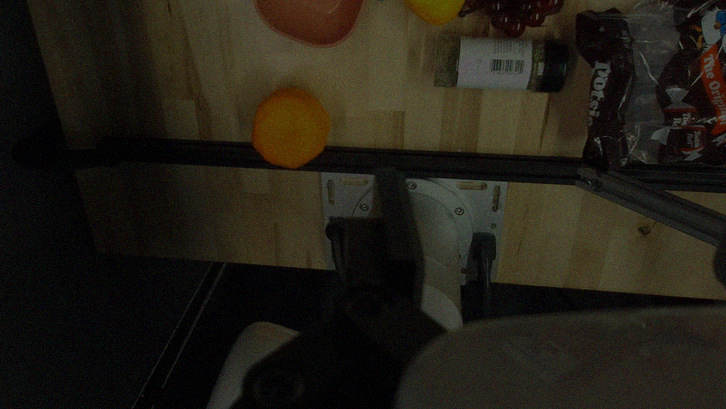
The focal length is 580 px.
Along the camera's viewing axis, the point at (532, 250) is 619 mm out.
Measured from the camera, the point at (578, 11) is 490 mm away.
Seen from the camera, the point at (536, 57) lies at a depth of 476 mm.
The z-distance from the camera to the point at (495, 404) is 69 mm.
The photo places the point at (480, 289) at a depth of 620 mm.
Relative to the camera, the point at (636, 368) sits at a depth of 73 mm.
